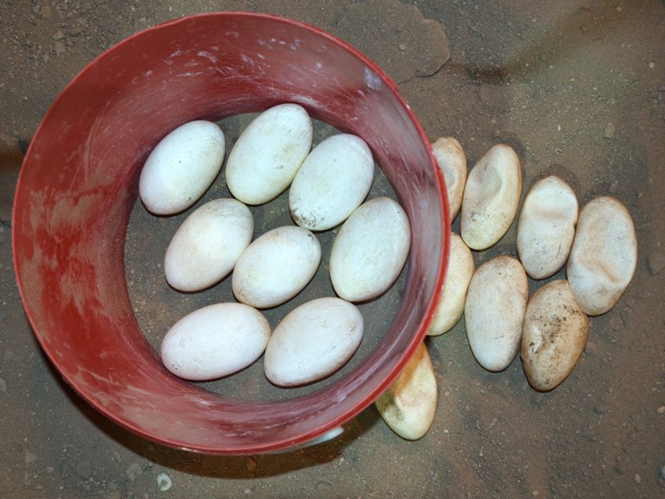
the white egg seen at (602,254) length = 7.4 cm
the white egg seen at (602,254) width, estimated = 4.2 cm
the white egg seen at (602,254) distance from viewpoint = 65.6 cm
